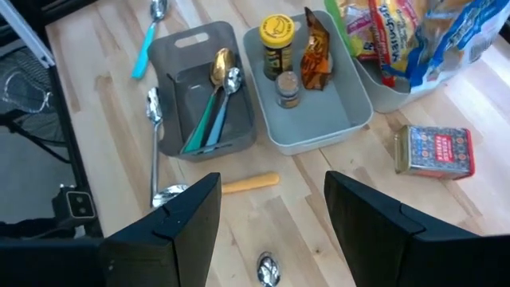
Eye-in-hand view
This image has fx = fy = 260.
Q: Is your hand currently to the left of the light grey bin at (331, 112)?
A: yes
Q: Image-space vertical direction of the yellow-lidded jar at (276, 27) relative to the light grey bin at (331, 112): up or down?
A: up
